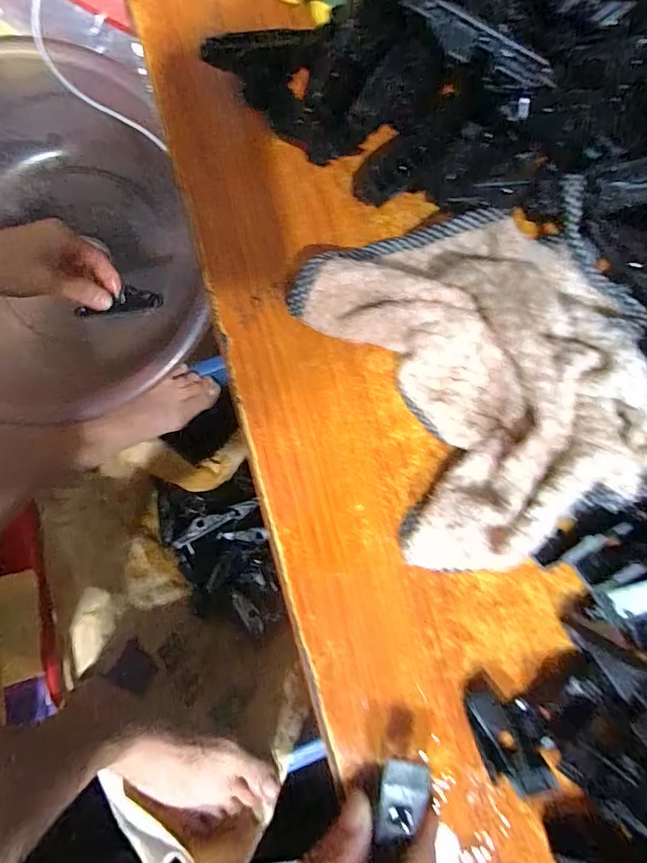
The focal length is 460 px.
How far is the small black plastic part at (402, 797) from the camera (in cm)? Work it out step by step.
Endpoints: (409, 761), (396, 843)
True size ~ 3.2 cm
Apparent size = sqrt((409 - 396)**2 + (843 - 761)**2) = 83 px
Distance = focal length * true size / apparent size = 460 * 3.2 / 83 = 17.7 cm
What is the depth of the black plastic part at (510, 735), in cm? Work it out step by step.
Endpoints: (482, 675), (525, 797)
True size ~ 5.2 cm
Apparent size = sqrt((525 - 482)**2 + (797 - 675)**2) = 129 px
Distance = focal length * true size / apparent size = 460 * 5.2 / 129 = 18.5 cm
